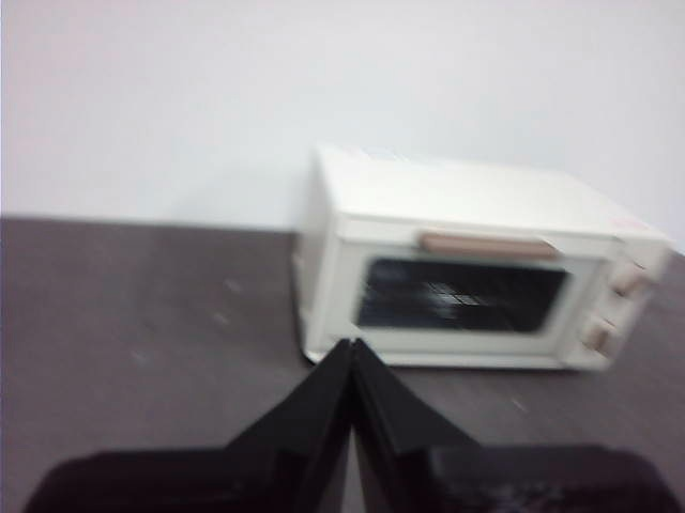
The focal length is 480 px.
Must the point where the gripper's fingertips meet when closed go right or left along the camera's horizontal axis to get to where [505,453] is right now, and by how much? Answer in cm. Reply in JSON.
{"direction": "right", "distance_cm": 1.7}

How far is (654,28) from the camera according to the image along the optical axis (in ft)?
2.584

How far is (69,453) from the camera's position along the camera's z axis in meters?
0.397

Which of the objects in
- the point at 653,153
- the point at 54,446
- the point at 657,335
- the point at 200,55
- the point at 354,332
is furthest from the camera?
the point at 653,153

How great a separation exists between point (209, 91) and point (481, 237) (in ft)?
1.524

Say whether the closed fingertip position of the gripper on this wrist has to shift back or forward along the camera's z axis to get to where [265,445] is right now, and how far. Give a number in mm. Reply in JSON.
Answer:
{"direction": "back", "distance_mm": 44}

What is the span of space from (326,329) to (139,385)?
0.618ft

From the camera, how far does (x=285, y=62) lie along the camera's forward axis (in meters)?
0.702

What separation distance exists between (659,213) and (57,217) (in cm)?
110.3

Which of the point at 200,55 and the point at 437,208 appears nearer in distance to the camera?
the point at 437,208

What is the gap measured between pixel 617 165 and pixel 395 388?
38.26 inches

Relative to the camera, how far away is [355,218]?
43.2 cm

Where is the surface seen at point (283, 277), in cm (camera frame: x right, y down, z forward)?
(-9.6, 2.9, 69.0)

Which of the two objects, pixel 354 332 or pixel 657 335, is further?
pixel 657 335

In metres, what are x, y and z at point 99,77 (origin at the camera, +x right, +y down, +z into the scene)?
(-0.342, -0.245, 0.664)

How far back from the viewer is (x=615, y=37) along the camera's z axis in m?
0.784

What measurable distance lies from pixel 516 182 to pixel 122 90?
54.2cm

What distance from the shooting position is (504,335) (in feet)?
1.773

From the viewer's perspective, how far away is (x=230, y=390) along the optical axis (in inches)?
19.15

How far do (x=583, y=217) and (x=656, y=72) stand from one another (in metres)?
0.504

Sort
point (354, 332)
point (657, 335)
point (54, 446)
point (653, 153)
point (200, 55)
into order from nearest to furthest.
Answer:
point (54, 446)
point (354, 332)
point (200, 55)
point (657, 335)
point (653, 153)

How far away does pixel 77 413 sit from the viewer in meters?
0.433

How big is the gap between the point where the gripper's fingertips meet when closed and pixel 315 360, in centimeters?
39.6

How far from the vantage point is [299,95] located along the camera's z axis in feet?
2.392

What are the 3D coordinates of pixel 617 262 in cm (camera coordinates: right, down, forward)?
(27.5, 0.5, 50.4)

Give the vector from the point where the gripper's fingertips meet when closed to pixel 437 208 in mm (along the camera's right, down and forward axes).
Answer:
(82, -76, 340)

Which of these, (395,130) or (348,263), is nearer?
(348,263)
